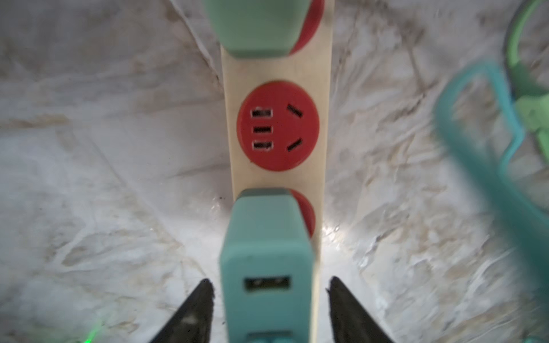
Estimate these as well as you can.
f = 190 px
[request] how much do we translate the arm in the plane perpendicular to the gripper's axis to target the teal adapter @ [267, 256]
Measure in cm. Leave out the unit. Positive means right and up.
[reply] [-0.1, 4.9]
